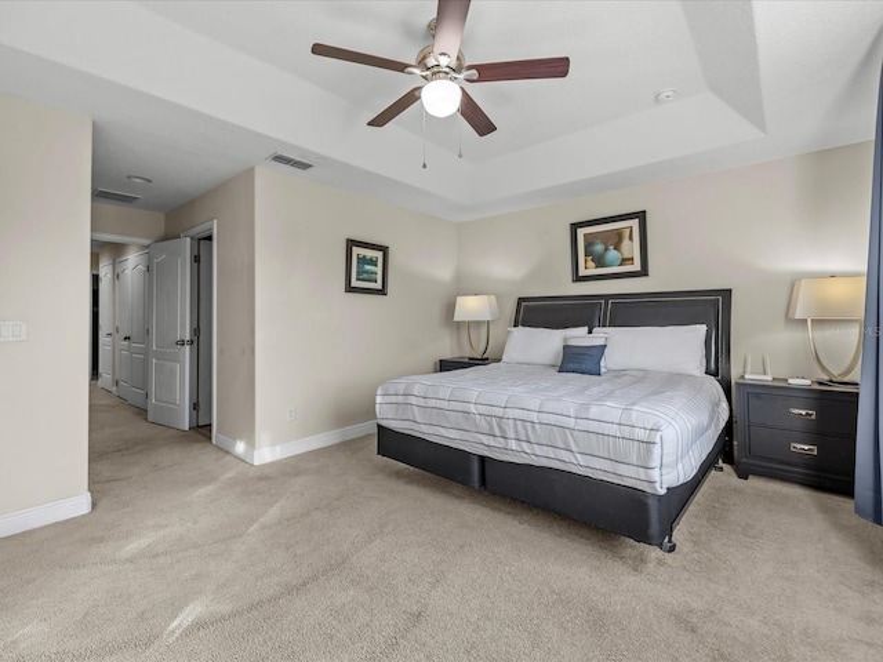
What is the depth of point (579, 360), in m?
3.473
